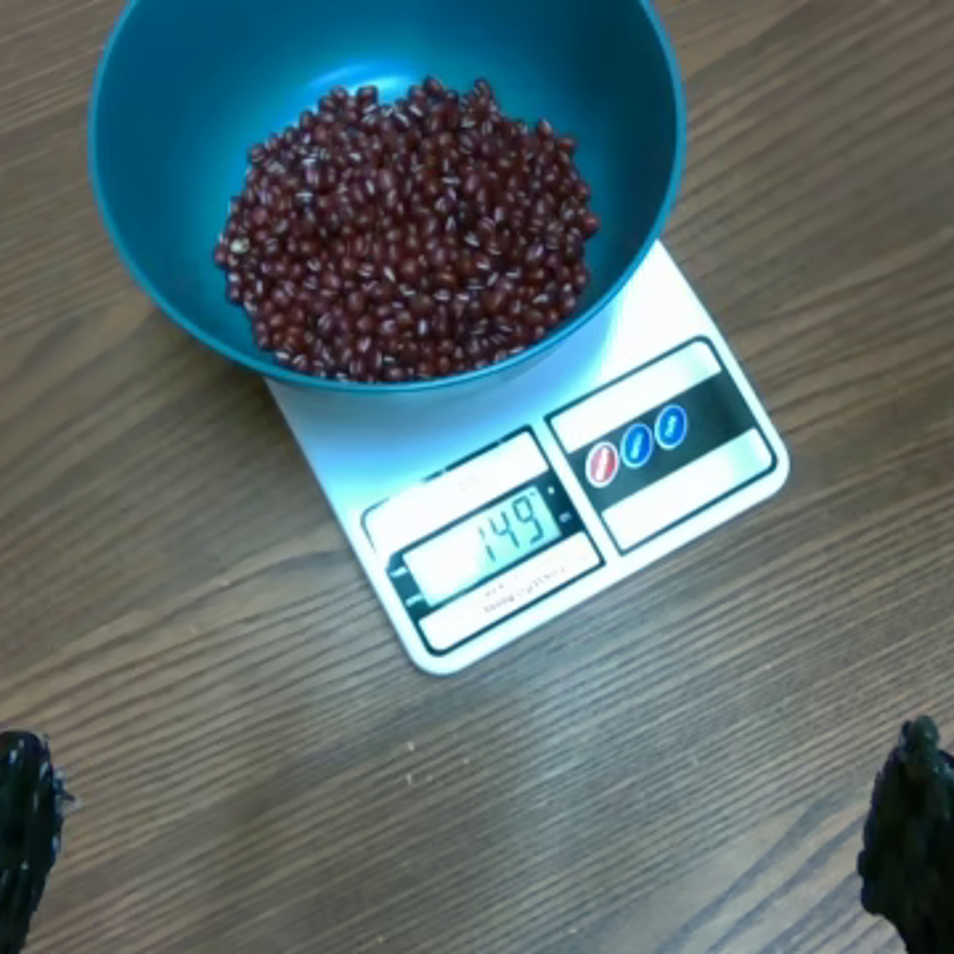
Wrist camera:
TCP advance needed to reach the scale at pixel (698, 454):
20.9 cm.
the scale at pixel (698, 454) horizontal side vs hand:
Right.
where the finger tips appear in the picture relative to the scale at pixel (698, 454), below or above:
Below.
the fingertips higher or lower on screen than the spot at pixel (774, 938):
Higher.
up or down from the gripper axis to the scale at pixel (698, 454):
Down.
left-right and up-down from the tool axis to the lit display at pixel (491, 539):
Right: 0.6 cm, then down: 7.8 cm.
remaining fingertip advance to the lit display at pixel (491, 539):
18.8 cm.
